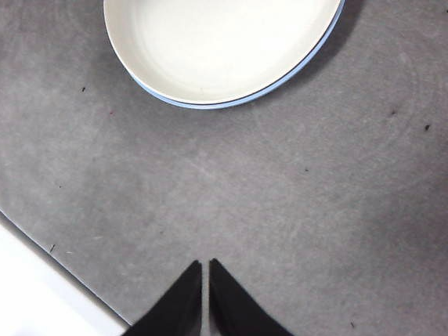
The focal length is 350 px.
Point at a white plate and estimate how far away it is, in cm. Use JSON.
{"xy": [207, 54], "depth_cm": 31.1}
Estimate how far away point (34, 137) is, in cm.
36.6
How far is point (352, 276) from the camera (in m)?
0.25
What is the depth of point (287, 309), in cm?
26.5
